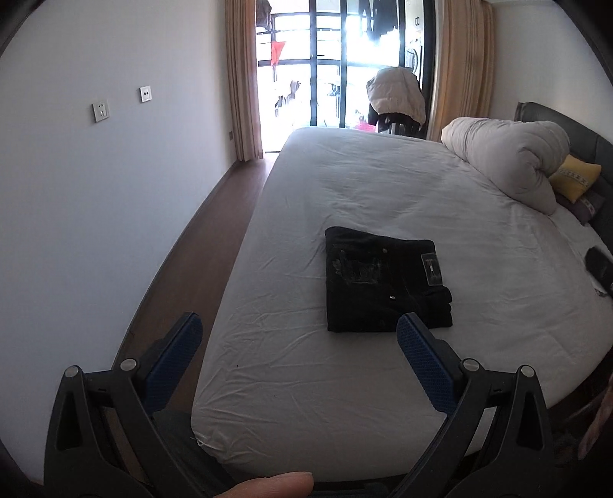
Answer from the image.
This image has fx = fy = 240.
The image puts the point at (408, 163) at a depth of 1.02 m.
The distance between the camera and the point at (408, 373) comes out to 0.31 m.
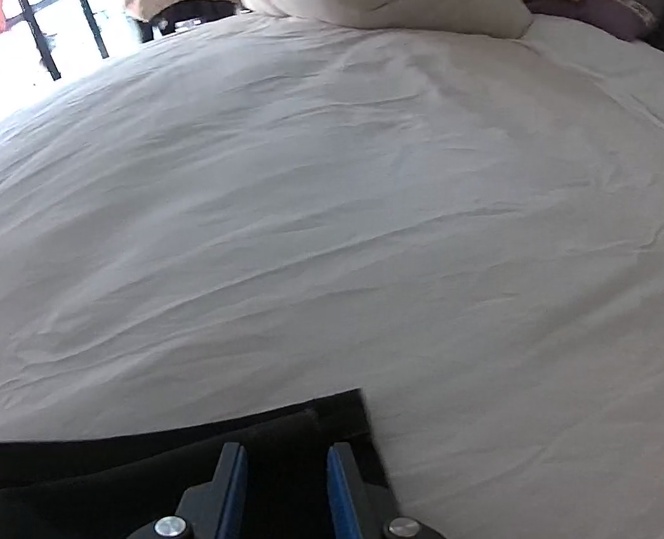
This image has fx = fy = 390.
The image puts the point at (285, 149) at a depth of 0.30 m.
The distance between the camera and the point at (548, 366) comes out to 0.15 m.
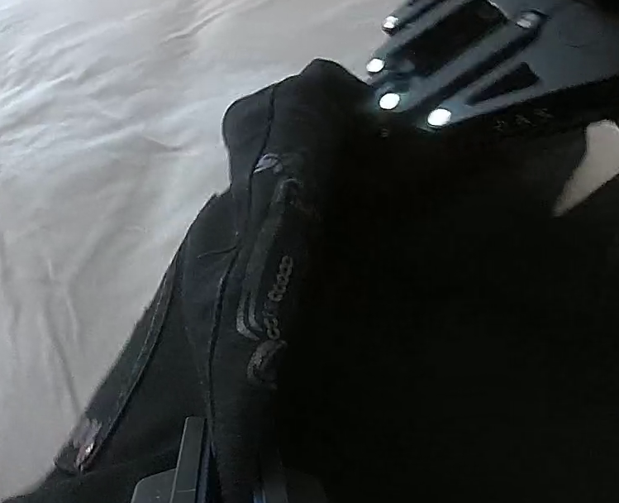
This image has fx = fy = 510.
The image puts the point at (145, 151) at a depth of 0.25 m.
The distance between the camera and the point at (502, 123) comes out to 0.14 m.
